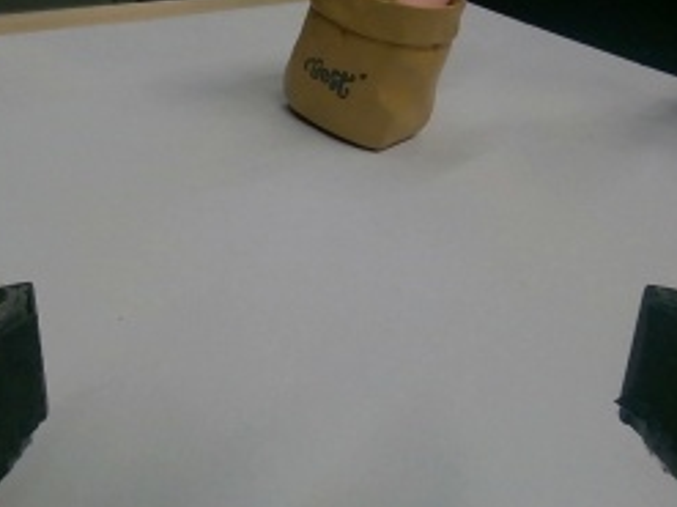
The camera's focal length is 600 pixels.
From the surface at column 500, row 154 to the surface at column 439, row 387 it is 8.2 in.
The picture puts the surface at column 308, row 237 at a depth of 9.9 in.
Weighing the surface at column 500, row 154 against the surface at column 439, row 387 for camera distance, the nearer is the surface at column 439, row 387.
